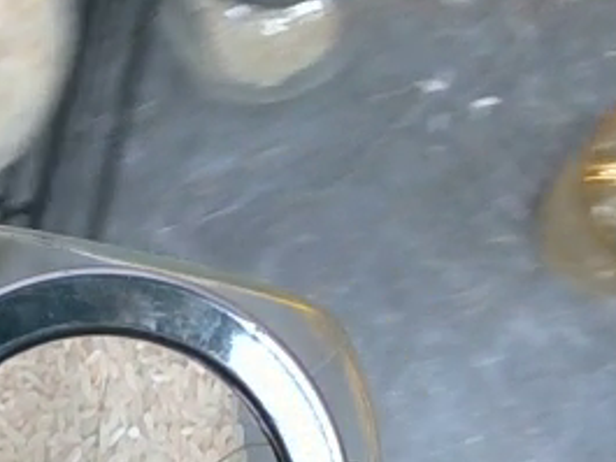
Question: how much behind the spot at (x=133, y=361) is the spot at (x=140, y=29)
(in centimeters)
Answer: Approximately 35.2 cm

Question: camera to the spot at (x=19, y=446) distance pls
(in centimeters)
Answer: Approximately 13.0 cm

Question: What's the spatial distance between the spot at (x=140, y=29) and the spot at (x=19, y=446)? (in centimeters)
Answer: Approximately 38.1 cm

Question: Under 36 cm from the camera, the spot at (x=470, y=412)?
Answer: Nope

Question: The spot at (x=521, y=221) — depth? (in centimeters)
Answer: Approximately 49.0 cm

Question: So how far away from us is the spot at (x=394, y=231) in this picture? (in centimeters)
Answer: Approximately 48.2 cm

Question: Where along the depth axis is the spot at (x=419, y=405), counting from the camera? (in centimeters)
Answer: Approximately 46.7 cm

